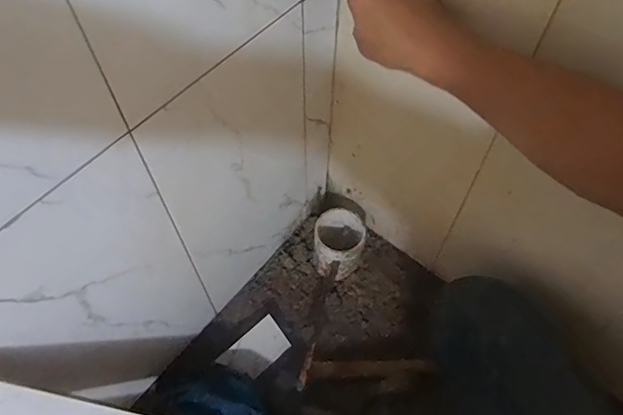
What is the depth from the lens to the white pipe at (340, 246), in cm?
90.4
